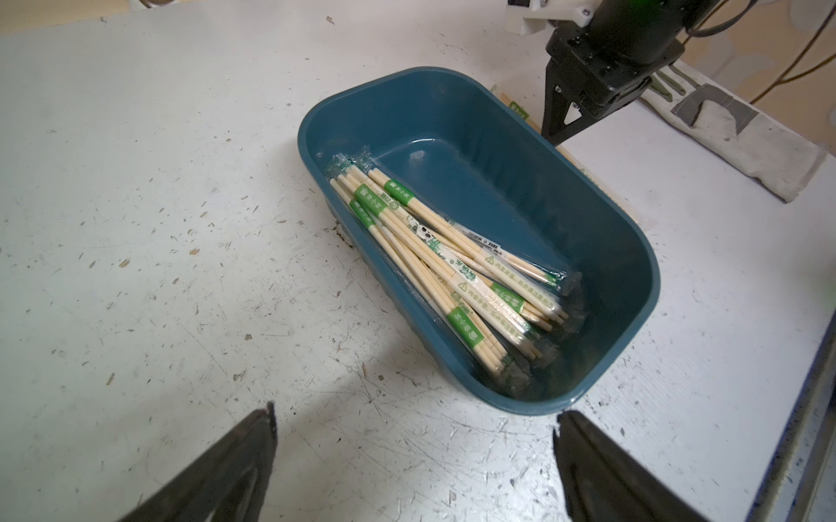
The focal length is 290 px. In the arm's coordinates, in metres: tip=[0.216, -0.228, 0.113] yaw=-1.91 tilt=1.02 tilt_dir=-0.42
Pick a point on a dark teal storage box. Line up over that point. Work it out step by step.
Dark teal storage box: at (451, 142)
Where the gripper would land: (396, 434)
Offset right in the picture ≈ 0.050 m
Offset up in the picture ≈ 0.253 m
Picture right, in the arm's axes = (cos(yaw), sin(yaw)) = (cos(-1.91), sin(-1.91)) = (-0.333, -0.943)
Picture up, in the arm's axes = (-sin(yaw), cos(yaw)) = (0.943, -0.333)
Move = offset right * picture right + offset up * picture up = 0.050 * (-0.333, -0.943) + 0.253 * (0.943, -0.333) = (0.222, -0.131) m
New position = tip + move = (0.216, -0.228) + (0.222, -0.131) = (0.438, -0.359) m
Distance to move = sqrt(0.222^2 + (-0.131)^2) = 0.258 m
Lined up already (within 0.02 m)? 0.258 >= 0.02, so no
